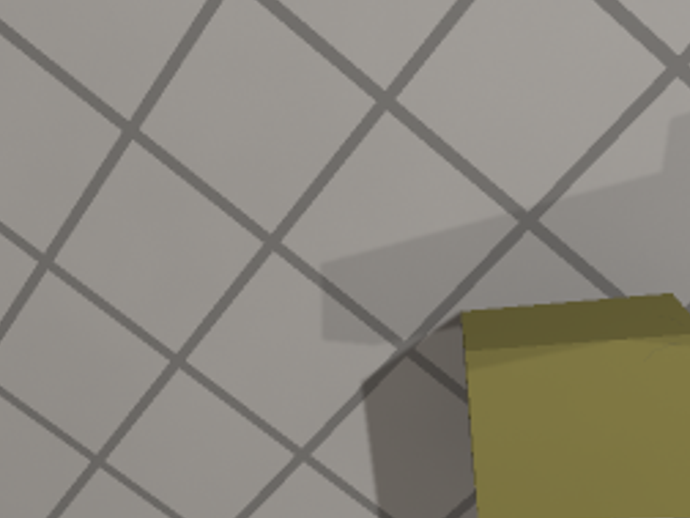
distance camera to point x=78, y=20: 144mm
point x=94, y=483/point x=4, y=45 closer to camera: point x=4, y=45
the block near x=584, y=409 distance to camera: 137mm
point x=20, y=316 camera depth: 164mm
